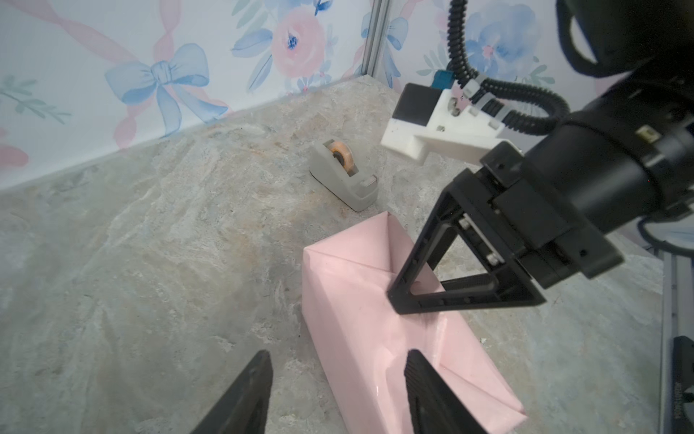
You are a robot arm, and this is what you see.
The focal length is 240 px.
The spot at pixel (250,353) has a depth from the camera of 24.4cm.
The spot at pixel (516,368) has a depth from the camera of 27.6cm.
The spot at pixel (211,119) has a depth from the camera of 46.6cm.
The spot at pixel (452,76) has a depth from the camera of 16.6cm.
The spot at pixel (528,174) has a depth from the camera of 10.7cm.
